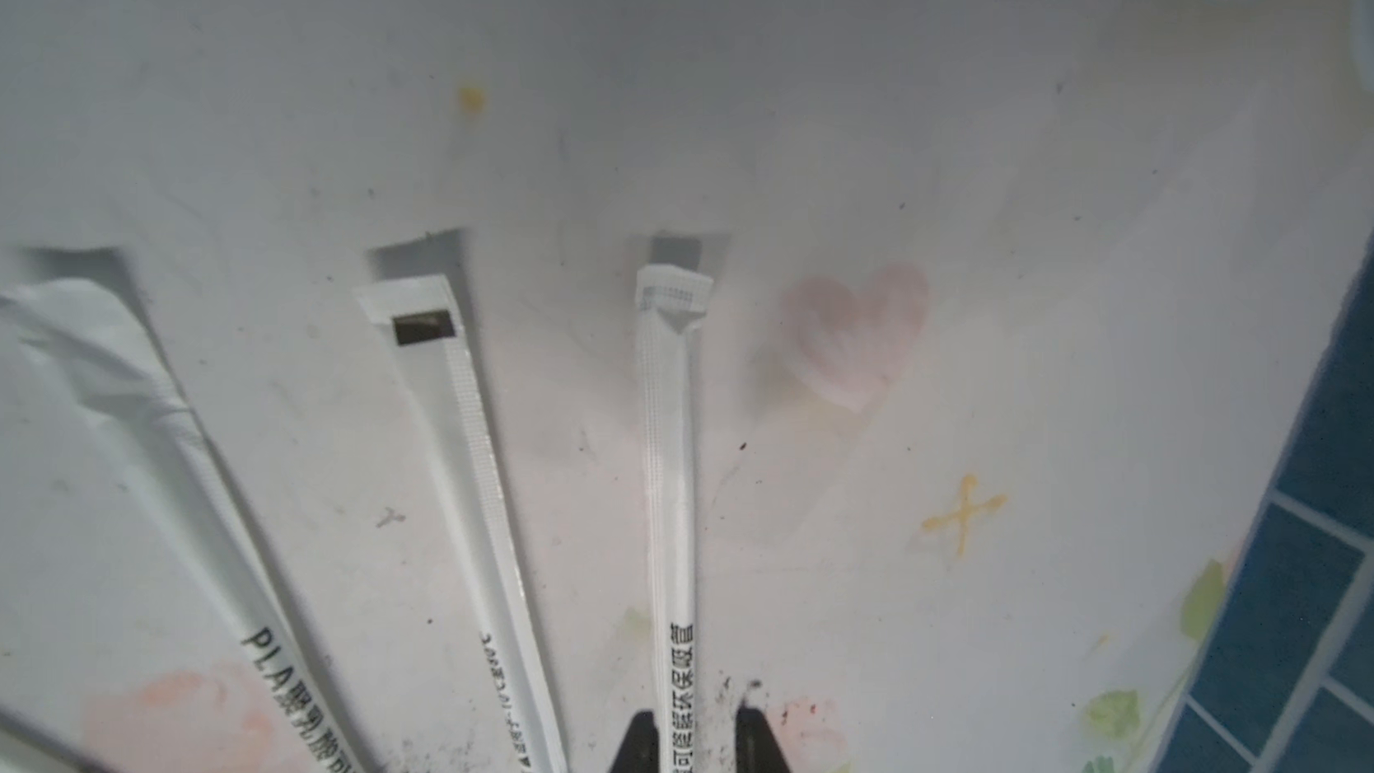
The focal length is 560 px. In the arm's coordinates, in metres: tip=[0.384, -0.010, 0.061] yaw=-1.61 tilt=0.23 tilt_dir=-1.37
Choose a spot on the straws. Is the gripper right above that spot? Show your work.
Straws: at (669, 503)
Going straight down, the gripper lands at: (645, 558)
Error right in the image ≈ 0.005 m
Error up in the image ≈ 0.013 m
Image right, in the arm's axes = (cos(yaw), sin(yaw)) = (cos(-1.61), sin(-1.61)) = (-0.039, -0.999)
Image up, in the arm's axes = (-sin(yaw), cos(yaw)) = (0.999, -0.039)
Move = error right × image right + error up × image up = 0.005 × (-0.039, -0.999) + 0.013 × (0.999, -0.039) = (0.013, -0.006) m
Goal = tip + move = (0.384, -0.010) + (0.013, -0.006) = (0.397, -0.016) m
Distance to move = √(0.013² + (-0.006)²) = 0.014 m
Lined up (within 0.02 m)? 0.014 < 0.02, so yes
